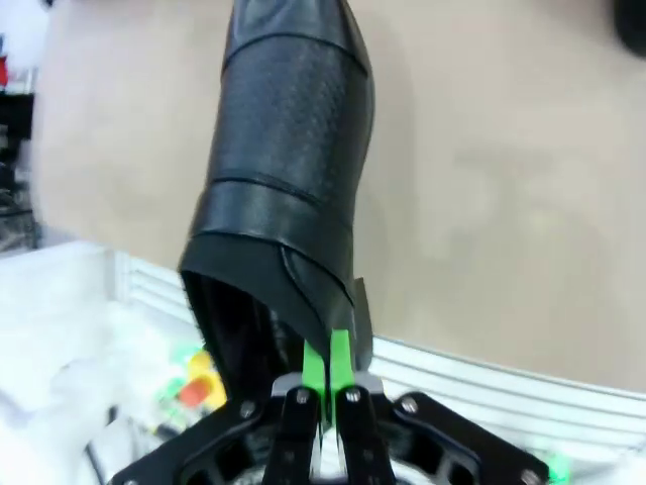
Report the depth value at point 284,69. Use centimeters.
Roughly 14.8 cm.
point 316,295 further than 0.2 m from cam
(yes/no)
No.
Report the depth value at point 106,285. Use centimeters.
Roughly 168.5 cm.
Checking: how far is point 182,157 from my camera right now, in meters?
Roughly 0.366 m.
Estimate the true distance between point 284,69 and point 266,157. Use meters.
Roughly 0.047 m.
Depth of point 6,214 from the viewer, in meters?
Roughly 2.071 m.
